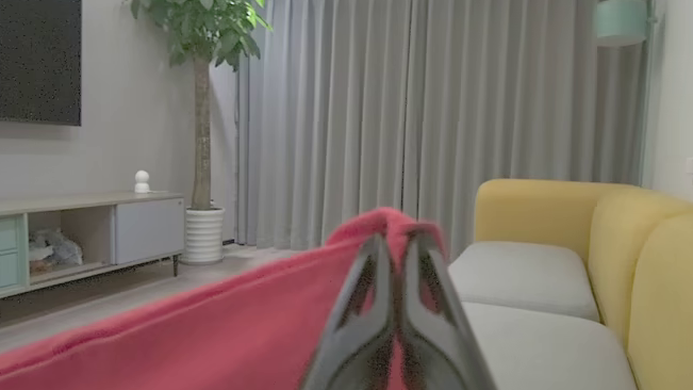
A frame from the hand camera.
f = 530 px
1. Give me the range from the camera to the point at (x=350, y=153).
about 3.8 metres
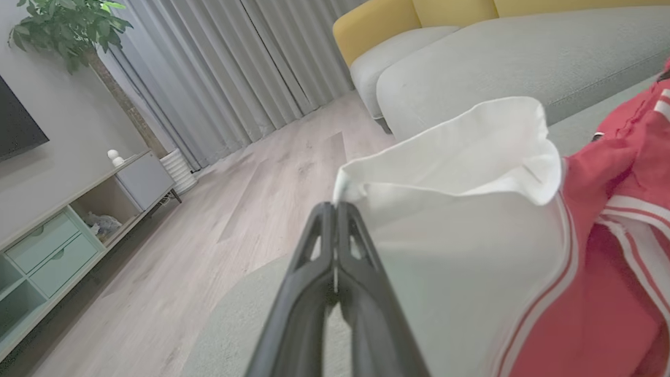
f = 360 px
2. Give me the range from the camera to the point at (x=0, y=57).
about 2.2 metres
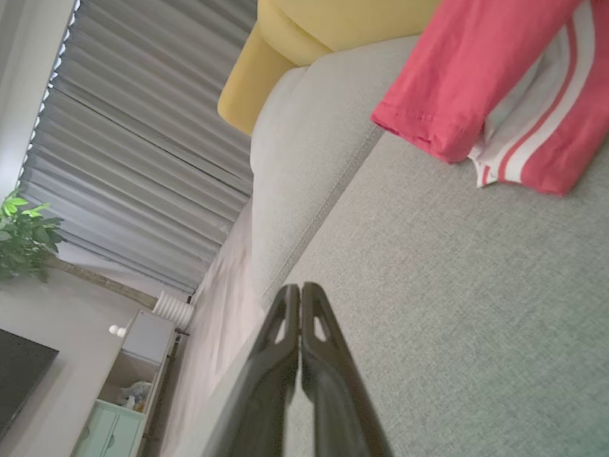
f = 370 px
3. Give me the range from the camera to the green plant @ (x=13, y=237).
about 2.8 metres
